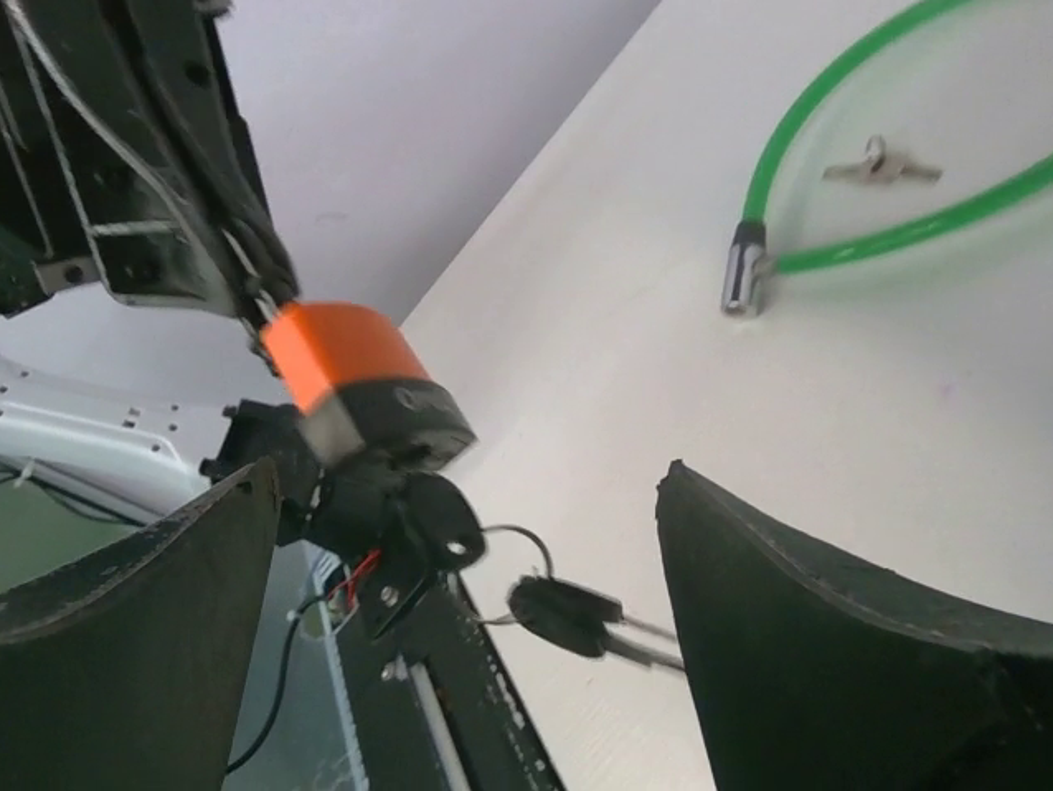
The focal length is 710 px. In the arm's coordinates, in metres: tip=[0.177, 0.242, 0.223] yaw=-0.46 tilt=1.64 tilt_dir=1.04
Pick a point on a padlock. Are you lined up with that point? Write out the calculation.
Padlock: pixel (349, 372)
Going straight down, the gripper lands at: (899, 734)
Offset right in the image ≈ -0.010 m
Offset up in the image ≈ 0.021 m
Image right, in the arm's axes = (cos(yaw), sin(yaw)) = (cos(-0.46), sin(-0.46)) = (0.896, -0.444)
Image up, in the arm's axes = (-sin(yaw), cos(yaw)) = (0.444, 0.896)
Move = offset right * image right + offset up * image up = -0.010 * (0.896, -0.444) + 0.021 * (0.444, 0.896) = (0.000, 0.023) m
Goal = tip + move = (0.177, 0.242) + (0.000, 0.023) = (0.177, 0.265) m
Length of the move = sqrt(0.000^2 + 0.023^2) = 0.023 m
Lined up (within 0.02 m)? 0.023 >= 0.02, so no
